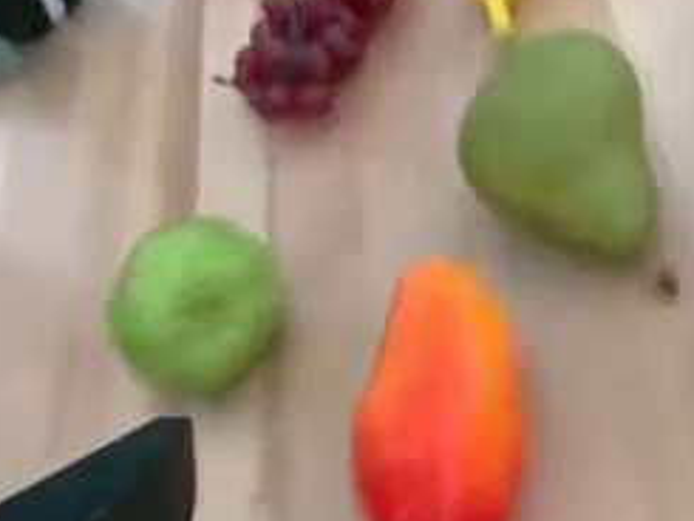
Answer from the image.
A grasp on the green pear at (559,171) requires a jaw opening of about 73 millimetres.
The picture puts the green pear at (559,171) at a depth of 350 millimetres.
